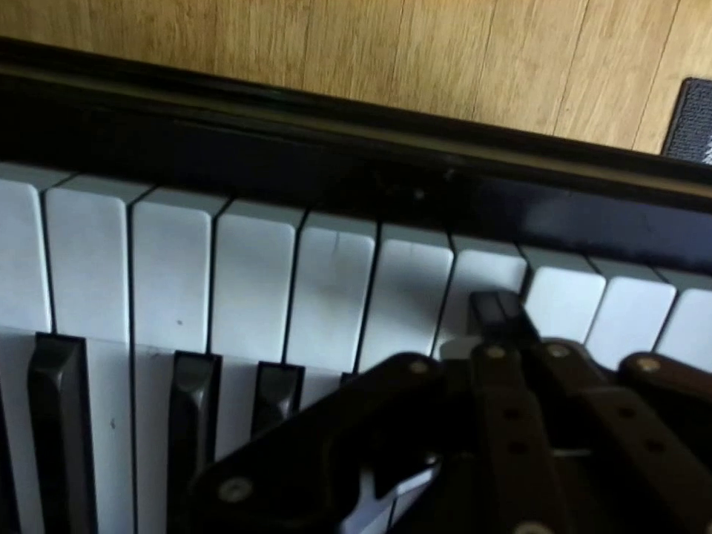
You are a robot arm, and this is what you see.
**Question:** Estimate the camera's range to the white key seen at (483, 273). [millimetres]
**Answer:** It's about 162 millimetres away.

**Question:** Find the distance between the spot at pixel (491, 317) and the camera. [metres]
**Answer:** 0.145 metres, roughly.

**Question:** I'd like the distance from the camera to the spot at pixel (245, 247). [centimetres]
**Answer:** Maybe 16.3 centimetres.

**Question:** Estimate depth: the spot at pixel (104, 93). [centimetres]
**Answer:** Roughly 17.2 centimetres.

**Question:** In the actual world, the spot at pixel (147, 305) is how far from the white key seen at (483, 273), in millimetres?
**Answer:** Around 104 millimetres.

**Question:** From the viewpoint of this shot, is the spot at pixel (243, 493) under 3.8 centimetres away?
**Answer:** no

